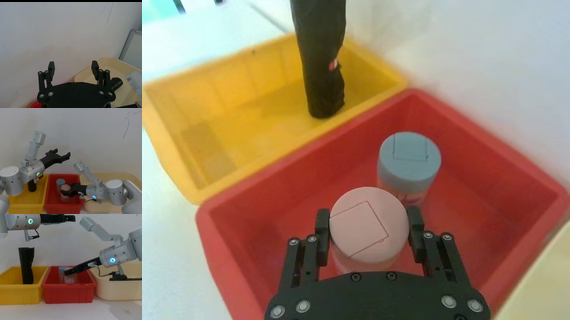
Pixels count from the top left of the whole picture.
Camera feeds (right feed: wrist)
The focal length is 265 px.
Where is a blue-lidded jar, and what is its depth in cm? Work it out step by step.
Pixel: (410, 156)
Edges: (379, 149), (435, 177)
Size in pixels = √((435 − 379)² + (177 − 149)²) = 63 px
Actual size ≈ 4.8 cm
Depth = focal length × actual size ÷ size in pixels = 265 × 4.8 ÷ 63 = 20.2 cm
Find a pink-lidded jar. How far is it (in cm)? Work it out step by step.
Pixel: (363, 250)
Edges: (365, 186), (373, 267)
Size in pixels = √((373 − 365)² + (267 − 186)²) = 81 px
Actual size ≈ 4.9 cm
Depth = focal length × actual size ÷ size in pixels = 265 × 4.9 ÷ 81 = 16.0 cm
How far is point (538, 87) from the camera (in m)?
0.210
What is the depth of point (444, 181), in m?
0.291
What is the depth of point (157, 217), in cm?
26.6
